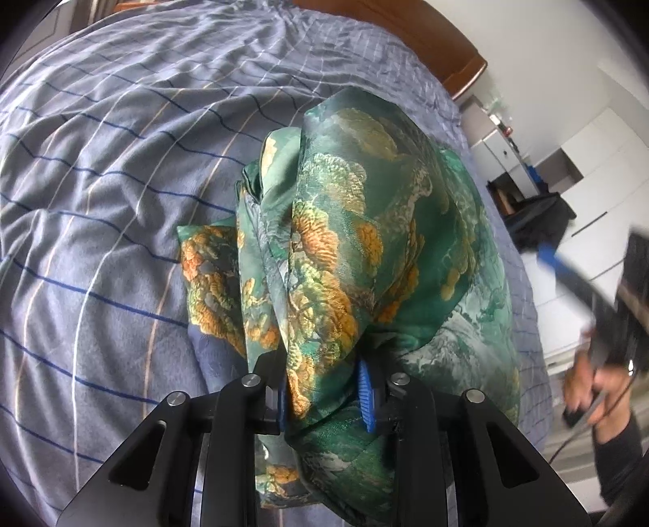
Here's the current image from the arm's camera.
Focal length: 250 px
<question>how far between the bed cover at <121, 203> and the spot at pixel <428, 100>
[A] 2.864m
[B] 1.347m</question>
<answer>B</answer>
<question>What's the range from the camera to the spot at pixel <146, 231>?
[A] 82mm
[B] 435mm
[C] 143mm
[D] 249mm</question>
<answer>C</answer>
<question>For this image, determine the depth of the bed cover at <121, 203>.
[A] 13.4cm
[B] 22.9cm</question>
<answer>A</answer>
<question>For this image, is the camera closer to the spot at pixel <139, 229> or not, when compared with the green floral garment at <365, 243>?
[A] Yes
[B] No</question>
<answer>B</answer>
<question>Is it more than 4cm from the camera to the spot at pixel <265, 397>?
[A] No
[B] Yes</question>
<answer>B</answer>
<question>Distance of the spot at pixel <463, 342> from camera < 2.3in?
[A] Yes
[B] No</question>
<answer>B</answer>
